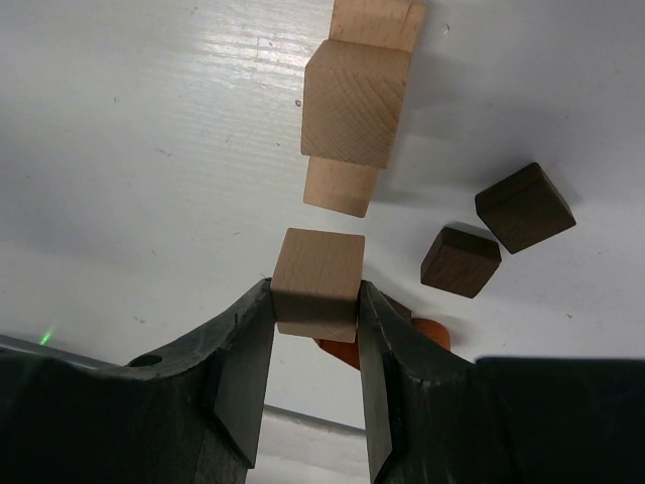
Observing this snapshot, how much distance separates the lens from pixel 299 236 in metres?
0.148

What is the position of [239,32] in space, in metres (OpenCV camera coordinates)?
(-0.036, -0.081, 0.155)

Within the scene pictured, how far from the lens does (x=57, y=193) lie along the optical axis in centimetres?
23.0

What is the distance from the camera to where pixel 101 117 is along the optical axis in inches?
7.53

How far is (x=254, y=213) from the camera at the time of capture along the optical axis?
21.3 centimetres

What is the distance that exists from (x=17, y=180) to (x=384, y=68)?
230mm

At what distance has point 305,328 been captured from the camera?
14.5cm

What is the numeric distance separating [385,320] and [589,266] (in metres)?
0.148

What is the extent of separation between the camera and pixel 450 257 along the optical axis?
19.0 centimetres

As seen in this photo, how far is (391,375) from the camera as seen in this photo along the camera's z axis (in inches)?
2.64

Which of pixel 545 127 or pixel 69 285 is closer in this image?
pixel 545 127

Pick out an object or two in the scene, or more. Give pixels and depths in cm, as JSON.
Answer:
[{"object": "tan block", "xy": [321, 270], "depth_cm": 13.7}]

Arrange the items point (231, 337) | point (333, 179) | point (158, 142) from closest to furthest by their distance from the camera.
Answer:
point (231, 337) → point (333, 179) → point (158, 142)

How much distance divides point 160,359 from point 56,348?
1.203ft

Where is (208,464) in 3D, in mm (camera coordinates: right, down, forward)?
(-23, 42, 74)

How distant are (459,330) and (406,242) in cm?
7.6

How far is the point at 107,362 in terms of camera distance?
0.360m

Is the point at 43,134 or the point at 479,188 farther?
the point at 43,134
